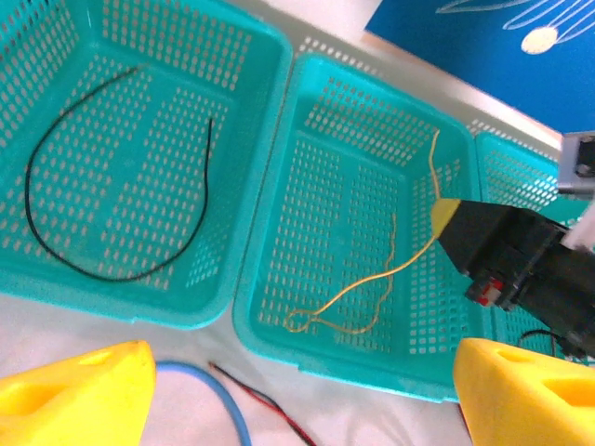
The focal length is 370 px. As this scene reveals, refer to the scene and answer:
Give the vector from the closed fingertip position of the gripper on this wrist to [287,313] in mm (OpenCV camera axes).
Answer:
(-13, 65, 308)

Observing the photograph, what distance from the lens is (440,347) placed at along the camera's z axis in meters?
0.40

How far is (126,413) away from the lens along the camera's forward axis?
82 mm

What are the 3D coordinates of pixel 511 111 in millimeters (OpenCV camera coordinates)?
(309, -161, 523)

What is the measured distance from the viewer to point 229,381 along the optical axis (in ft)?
1.17

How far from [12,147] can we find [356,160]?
0.40 meters

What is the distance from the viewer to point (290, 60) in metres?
0.41

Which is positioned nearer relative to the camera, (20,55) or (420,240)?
(20,55)

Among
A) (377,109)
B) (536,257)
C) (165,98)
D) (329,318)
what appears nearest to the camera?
(536,257)

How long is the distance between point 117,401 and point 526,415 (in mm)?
82

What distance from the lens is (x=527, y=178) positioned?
1.846 ft

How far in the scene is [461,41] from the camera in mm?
446

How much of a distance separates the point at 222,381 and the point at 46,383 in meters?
0.31

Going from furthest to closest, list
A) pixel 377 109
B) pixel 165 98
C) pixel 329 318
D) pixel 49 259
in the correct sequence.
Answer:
pixel 377 109
pixel 165 98
pixel 329 318
pixel 49 259

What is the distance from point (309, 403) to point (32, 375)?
34.8cm

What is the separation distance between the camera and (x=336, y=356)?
308 mm

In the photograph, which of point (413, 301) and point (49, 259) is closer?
point (49, 259)

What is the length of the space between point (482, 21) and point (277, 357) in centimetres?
43.3

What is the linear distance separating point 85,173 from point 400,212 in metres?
0.40

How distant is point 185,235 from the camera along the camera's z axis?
0.39m

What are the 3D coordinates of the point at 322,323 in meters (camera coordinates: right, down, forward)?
(0.027, 0.114, 0.412)

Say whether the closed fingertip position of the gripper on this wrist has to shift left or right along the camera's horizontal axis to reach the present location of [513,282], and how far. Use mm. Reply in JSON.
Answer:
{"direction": "right", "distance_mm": 131}

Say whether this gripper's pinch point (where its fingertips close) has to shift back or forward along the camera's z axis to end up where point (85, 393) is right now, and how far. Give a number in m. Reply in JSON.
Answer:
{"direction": "back", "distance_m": 0.026}

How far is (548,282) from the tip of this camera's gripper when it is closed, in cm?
19.9

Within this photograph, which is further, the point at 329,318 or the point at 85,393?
the point at 329,318

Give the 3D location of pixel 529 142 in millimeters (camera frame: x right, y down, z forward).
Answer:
(362, -125, 566)

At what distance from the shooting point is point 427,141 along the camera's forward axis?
50.8cm
